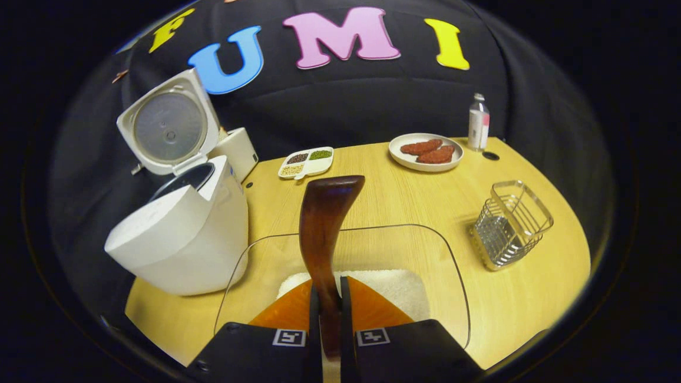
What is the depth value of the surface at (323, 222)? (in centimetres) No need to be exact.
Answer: 8 cm.
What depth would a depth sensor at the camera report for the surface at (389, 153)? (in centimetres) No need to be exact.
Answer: 53 cm.
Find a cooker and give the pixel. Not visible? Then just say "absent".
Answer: (184, 240)
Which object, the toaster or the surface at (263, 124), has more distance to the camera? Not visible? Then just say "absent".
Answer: absent
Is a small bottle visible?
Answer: Yes.
